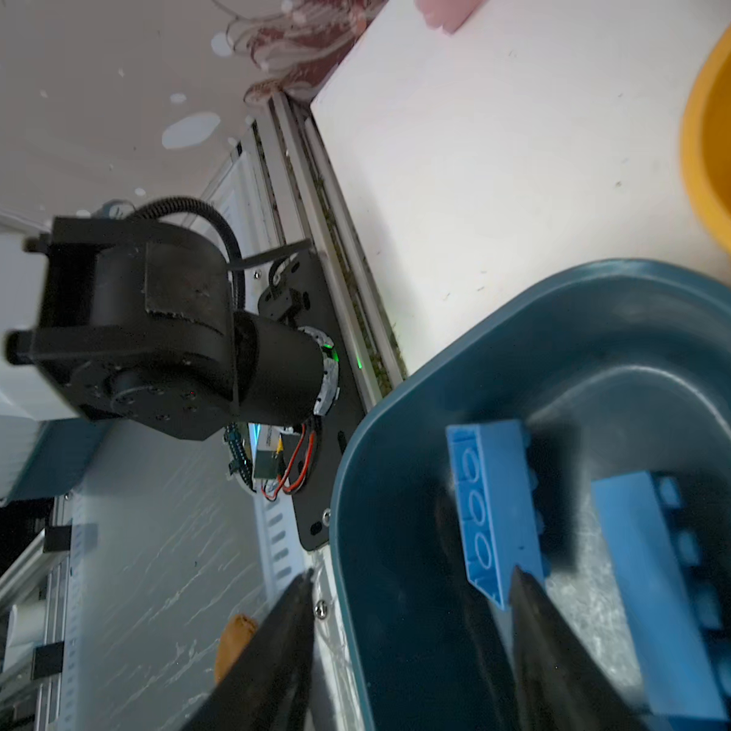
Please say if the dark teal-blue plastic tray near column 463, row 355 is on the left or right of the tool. Right
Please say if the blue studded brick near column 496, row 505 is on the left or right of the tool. Right
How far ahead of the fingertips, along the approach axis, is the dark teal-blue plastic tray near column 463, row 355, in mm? Approx. 75 millimetres
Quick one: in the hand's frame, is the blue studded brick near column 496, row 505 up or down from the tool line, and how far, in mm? Down 30 millimetres
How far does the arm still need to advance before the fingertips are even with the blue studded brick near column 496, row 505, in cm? Approx. 5.7 centimetres
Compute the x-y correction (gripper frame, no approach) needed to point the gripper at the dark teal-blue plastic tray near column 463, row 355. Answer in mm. Right 18 millimetres, up 22 millimetres
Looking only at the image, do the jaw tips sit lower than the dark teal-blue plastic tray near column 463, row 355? Yes
